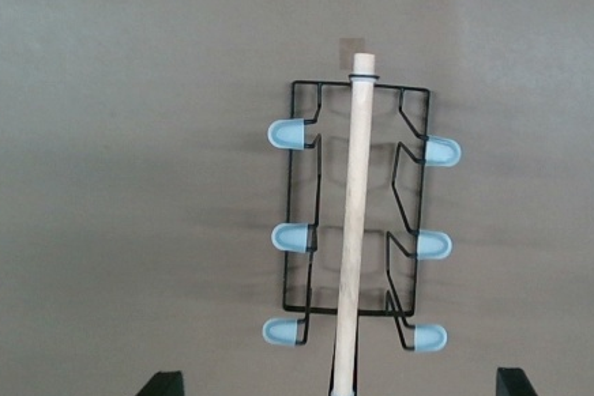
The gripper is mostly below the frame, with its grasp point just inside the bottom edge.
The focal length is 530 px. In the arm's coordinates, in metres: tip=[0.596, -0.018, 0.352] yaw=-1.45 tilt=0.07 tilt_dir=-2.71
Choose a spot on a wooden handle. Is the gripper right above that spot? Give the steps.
Wooden handle: pixel (352, 242)
Where the gripper would land: (354, 235)
Gap right in the image ≈ -0.001 m
Gap up in the image ≈ -0.005 m
Image right, in the arm's axes = (cos(yaw), sin(yaw)) = (cos(-1.45), sin(-1.45)) = (0.121, -0.993)
Image up, in the arm's axes = (-sin(yaw), cos(yaw)) = (0.993, 0.121)
Move = gap right · image right + gap up · image up = -0.001 · (0.121, -0.993) + (-0.005) · (0.993, 0.121) = (-0.005, 0.000) m
Target = tip + move = (0.596, -0.018) + (-0.005, 0.000) = (0.591, -0.018) m
Distance to move = √((-0.005)² + 0.000²) = 0.005 m
Lined up (within 0.02 m)? 0.005 < 0.02, so yes
